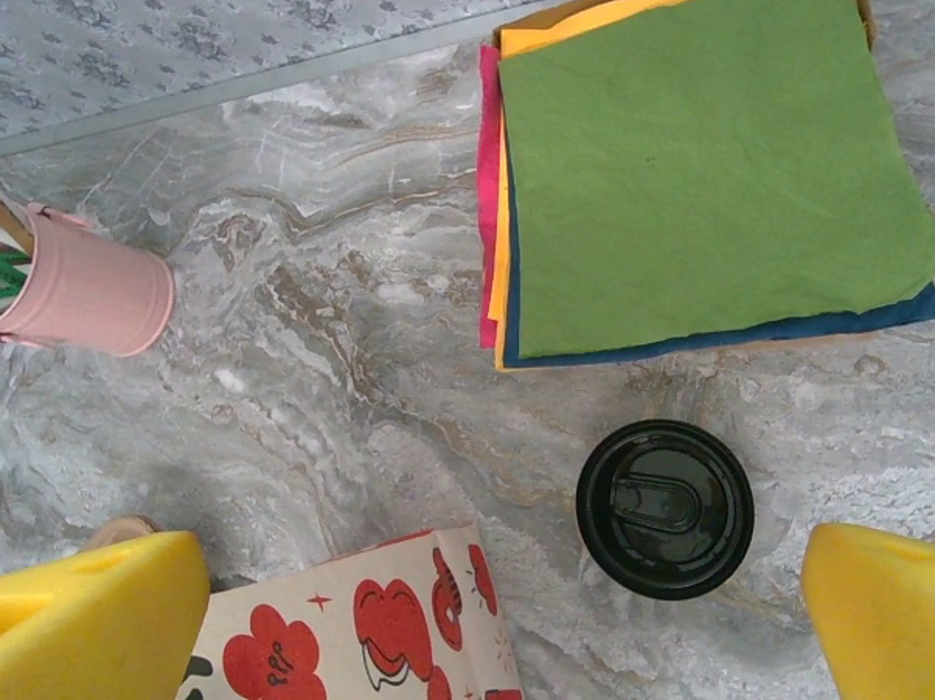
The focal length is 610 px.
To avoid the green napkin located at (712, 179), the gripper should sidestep left.
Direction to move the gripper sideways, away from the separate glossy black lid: left.
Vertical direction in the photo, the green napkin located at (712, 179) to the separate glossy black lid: down.
